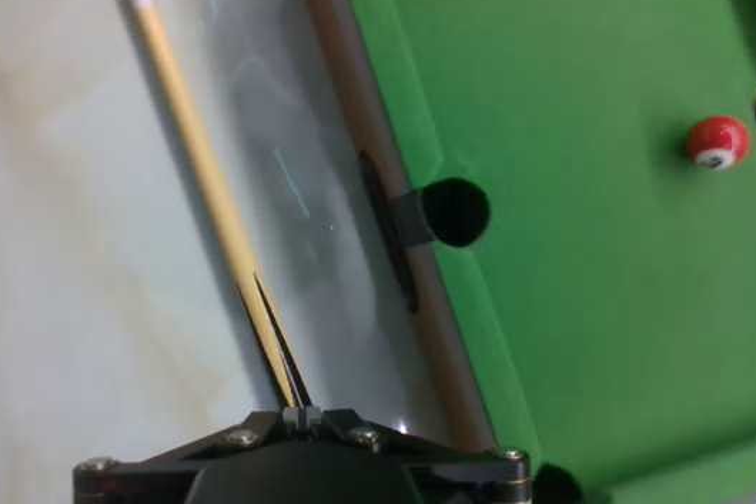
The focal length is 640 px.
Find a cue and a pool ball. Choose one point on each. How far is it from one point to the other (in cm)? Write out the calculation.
Cue: pixel (216, 204), depth: about 35.1 cm
Pool ball: pixel (719, 142), depth: about 29.3 cm
Offset across the image: about 23.8 cm
Depth offset = 35.1 - 29.3 = 5.8 cm
Straight-line distance = sqrt(offset across the image^2 + depth offset^2) = sqrt(23.8^2 + 5.8^2) = 24.5 cm
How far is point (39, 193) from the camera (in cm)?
35.7
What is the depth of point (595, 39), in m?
0.312
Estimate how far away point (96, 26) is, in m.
0.358
